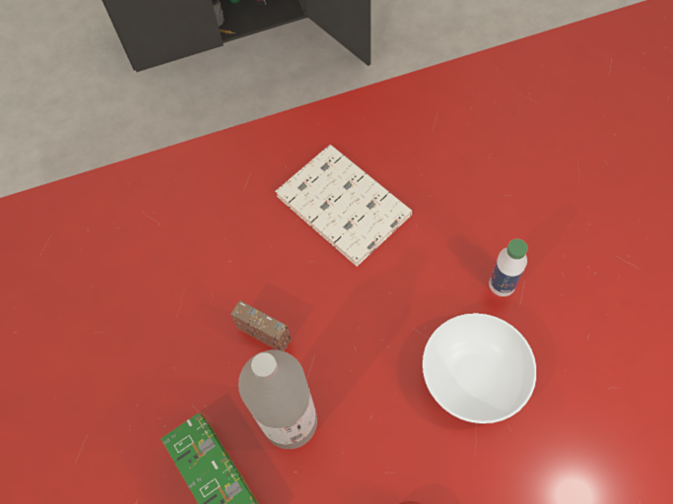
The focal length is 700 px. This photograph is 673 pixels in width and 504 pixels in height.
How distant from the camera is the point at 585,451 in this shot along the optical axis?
3.576ft

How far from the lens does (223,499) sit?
1019mm

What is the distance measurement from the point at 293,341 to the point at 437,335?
0.245m

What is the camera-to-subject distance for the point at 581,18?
103.14 inches

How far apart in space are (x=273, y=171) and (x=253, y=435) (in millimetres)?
499

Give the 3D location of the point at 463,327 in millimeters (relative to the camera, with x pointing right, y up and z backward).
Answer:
(210, -125, -1154)

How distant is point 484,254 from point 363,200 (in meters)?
0.240

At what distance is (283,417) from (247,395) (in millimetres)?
62

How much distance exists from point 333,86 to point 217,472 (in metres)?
1.765

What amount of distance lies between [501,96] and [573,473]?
2.392 ft

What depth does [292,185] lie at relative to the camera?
1.305m

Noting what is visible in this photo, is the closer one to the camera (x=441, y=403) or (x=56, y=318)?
(x=441, y=403)

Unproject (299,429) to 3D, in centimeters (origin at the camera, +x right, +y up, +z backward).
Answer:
(-5.4, -25.8, -101.8)

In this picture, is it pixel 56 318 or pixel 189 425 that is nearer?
pixel 189 425

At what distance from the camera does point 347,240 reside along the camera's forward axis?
1250 millimetres

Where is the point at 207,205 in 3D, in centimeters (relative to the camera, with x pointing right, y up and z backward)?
(-24.3, 8.8, -131.6)

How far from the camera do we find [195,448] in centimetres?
105.3

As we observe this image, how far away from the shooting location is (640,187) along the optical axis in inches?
50.84

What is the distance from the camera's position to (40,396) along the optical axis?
45.99 inches

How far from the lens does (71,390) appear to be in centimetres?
117.0
